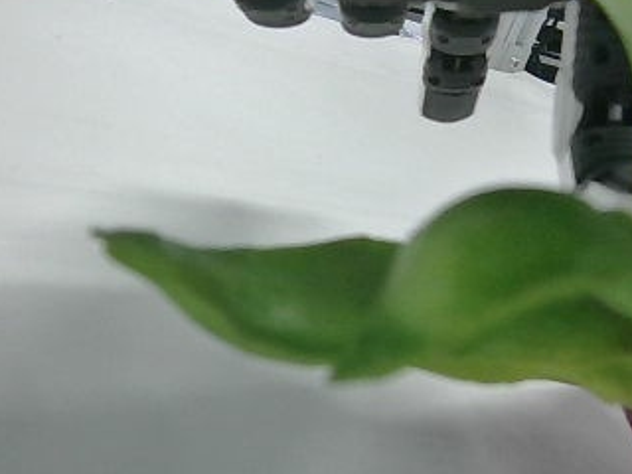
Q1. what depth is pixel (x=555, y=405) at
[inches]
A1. around 9.8 inches

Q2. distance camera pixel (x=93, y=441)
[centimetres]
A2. around 17.3 centimetres

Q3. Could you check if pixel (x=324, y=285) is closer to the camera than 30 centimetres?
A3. yes

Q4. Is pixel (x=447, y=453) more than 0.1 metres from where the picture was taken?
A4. yes

